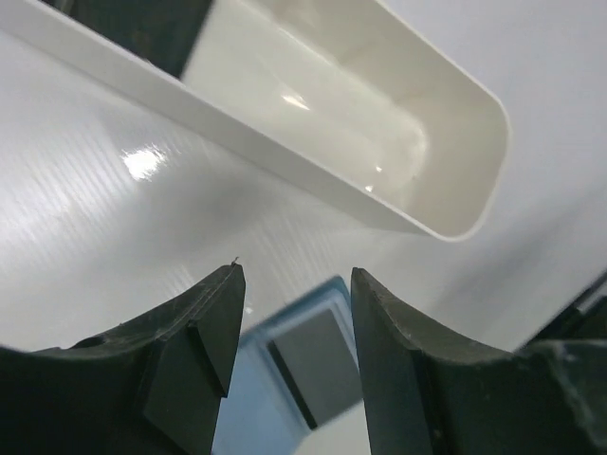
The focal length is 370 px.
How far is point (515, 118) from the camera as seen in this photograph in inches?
14.04

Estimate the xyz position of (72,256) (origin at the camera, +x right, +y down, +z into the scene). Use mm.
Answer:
(-141, 15, 221)

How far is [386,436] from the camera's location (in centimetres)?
8.3

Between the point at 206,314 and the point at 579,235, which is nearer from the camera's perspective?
the point at 206,314

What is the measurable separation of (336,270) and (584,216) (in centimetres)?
31.8

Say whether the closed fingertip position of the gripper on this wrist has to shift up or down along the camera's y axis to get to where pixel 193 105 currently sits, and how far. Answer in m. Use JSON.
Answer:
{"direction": "up", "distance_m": 0.079}

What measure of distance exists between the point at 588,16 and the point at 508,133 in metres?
0.26

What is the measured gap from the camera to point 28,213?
21.0 cm

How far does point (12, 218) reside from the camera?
208mm

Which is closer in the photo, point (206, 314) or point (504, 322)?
point (206, 314)

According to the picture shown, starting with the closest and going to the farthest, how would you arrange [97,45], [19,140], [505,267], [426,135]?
1. [97,45]
2. [19,140]
3. [426,135]
4. [505,267]

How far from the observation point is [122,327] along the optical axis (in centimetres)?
8.4

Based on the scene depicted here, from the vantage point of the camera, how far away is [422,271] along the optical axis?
0.33 m

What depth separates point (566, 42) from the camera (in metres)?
0.38

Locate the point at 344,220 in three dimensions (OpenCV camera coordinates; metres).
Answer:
(0.029, -0.008, 0.293)

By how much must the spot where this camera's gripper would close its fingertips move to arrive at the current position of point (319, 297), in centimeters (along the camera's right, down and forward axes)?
(1.3, 3.3, 12.8)

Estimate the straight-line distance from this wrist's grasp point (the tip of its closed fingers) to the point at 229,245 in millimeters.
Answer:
120

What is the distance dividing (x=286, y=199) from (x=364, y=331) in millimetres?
177

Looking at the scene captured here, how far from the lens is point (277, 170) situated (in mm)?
253

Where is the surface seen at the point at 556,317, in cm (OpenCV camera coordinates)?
(28.0, 9.7, 41.3)

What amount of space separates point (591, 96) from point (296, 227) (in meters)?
0.37

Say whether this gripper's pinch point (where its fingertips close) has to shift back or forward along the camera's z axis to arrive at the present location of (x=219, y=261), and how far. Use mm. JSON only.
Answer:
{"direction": "forward", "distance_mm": 107}

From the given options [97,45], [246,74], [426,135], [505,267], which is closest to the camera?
[97,45]

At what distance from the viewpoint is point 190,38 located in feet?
0.76

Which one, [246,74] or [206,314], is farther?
[246,74]

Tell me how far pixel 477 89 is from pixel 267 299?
7.98 inches

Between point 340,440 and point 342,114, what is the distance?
26.8 cm
